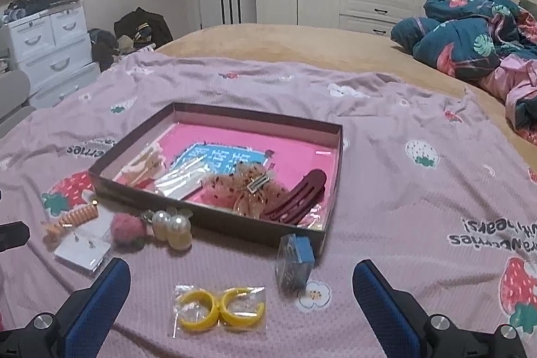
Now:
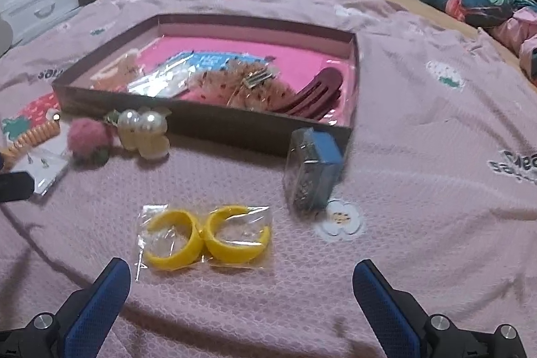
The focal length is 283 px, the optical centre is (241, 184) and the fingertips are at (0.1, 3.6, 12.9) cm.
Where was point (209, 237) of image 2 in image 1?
[223, 310]
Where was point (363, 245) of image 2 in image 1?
[329, 314]
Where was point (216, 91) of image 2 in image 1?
[226, 193]
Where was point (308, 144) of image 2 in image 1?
[291, 247]
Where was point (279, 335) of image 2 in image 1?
out of view
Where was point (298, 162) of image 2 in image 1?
[284, 258]
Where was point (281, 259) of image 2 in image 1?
[271, 324]
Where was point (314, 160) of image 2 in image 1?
[294, 260]
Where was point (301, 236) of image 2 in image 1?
[285, 308]
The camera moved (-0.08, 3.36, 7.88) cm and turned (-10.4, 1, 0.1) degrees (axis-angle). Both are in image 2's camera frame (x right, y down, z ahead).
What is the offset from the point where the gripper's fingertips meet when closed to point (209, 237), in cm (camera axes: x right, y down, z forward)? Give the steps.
Same point in image 1: (223, 310)
Lens distortion: too large to triangulate
Depth ≈ 14.8 cm
Right of the camera = (x − centre x) × depth ÷ focal length = (209 − 241) × 14.8 ÷ 283 = -1.7 cm
Down from the camera = (y − centre y) × depth ÷ focal length = (237 − 184) × 14.8 ÷ 283 = 2.8 cm
Offset = (right, down, depth) − fingertips = (-1.7, 2.8, 14.8) − (0.1, 3.6, 12.9) = (-1.8, -0.8, 1.9) cm
If I closed now, would that point be between the fingertips? no
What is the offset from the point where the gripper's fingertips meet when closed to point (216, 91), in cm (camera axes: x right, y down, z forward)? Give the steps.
Same point in image 1: (226, 193)
Lens distortion: too large to triangulate
Depth ≈ 23.5 cm
Right of the camera ≈ -2.1 cm
Down from the camera ≈ -8.1 cm
Offset = (right, down, depth) − fingertips = (-2.1, -8.1, 23.5) − (0.1, 3.6, 12.9) = (-2.2, -11.7, 10.6) cm
If I closed now, would that point be between the fingertips? no
